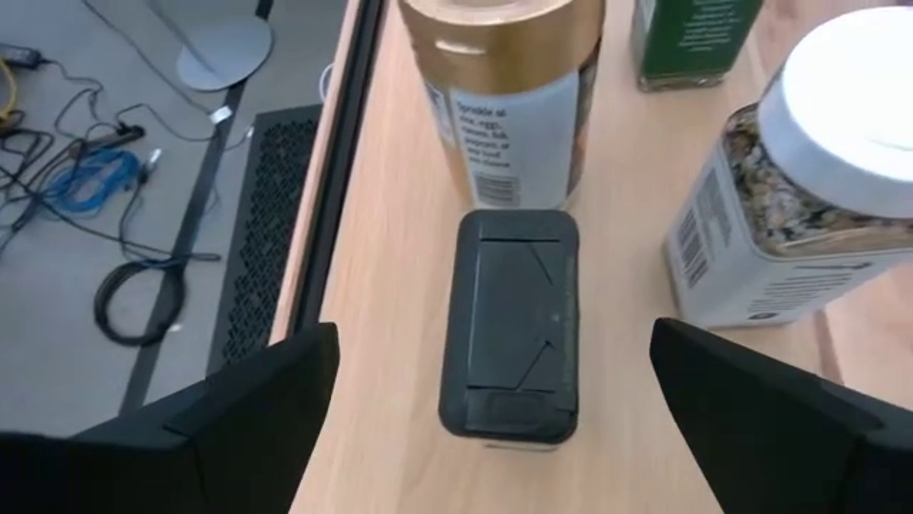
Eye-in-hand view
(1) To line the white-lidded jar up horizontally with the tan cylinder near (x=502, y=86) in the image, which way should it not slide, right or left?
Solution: right
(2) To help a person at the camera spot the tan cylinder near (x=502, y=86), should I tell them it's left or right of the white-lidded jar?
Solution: left
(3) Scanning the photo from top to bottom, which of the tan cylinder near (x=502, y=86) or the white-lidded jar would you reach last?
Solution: the white-lidded jar
